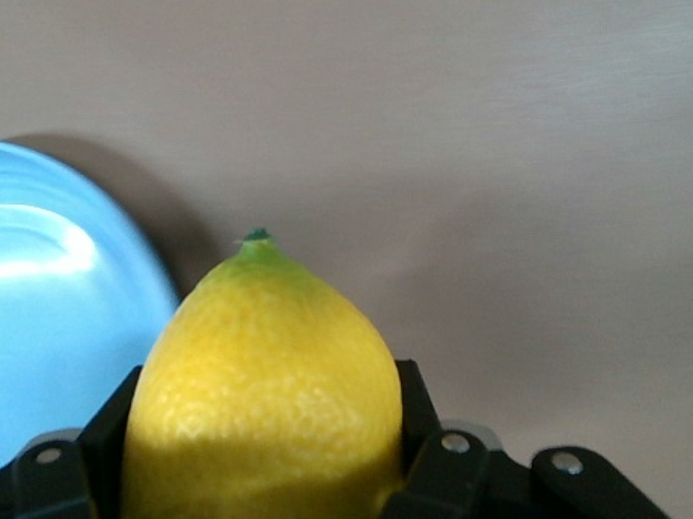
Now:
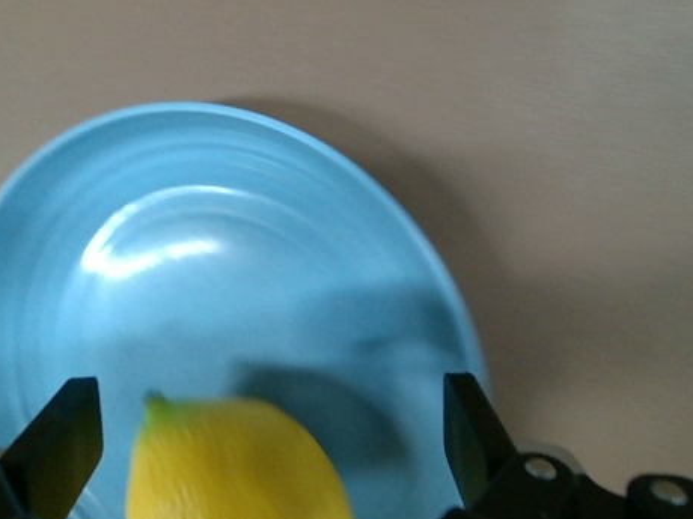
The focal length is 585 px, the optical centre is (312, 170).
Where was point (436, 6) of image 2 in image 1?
[174, 61]
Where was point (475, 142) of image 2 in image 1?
[205, 167]
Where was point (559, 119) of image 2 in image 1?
[264, 150]
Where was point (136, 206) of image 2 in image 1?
out of view
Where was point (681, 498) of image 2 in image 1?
on the gripper
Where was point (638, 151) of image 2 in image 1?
[320, 175]
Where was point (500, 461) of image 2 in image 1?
on the gripper
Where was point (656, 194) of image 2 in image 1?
[334, 209]
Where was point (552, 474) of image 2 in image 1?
on the gripper
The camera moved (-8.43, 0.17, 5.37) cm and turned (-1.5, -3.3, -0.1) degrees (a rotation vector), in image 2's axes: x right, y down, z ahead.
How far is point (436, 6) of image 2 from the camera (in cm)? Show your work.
Match in image 1: (174, 61)
Lens distortion: small
Without the rotation = (174, 61) rotated by (1.5, 3.3, 0.1) degrees = (209, 46)
Disparity in x = 209 - 436 = -227 px
Pixels from centre = 209 - 312 = -103 px
Depth = (focal length · move right - pixels from centre · move ahead) / disparity = (585 · (-8.43) - (-103) · 5.37) / (-227) = (-4931.55 - (-553.11)) / (-227) = -4378.44 / (-227) = 19.3 cm
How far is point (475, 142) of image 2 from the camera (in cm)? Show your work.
Match in image 1: (205, 167)
Lens distortion: small
Without the rotation = (205, 167) rotated by (1.5, 3.3, 0.1) degrees = (239, 152)
Disparity in x = 239 - 475 = -236 px
Pixels from centre = 239 - 312 = -73 px
Depth = (focal length · move right - pixels from centre · move ahead) / disparity = (585 · (-8.43) - (-73) · 5.37) / (-236) = (-4931.55 - (-392.01)) / (-236) = -4539.54 / (-236) = 19.2 cm
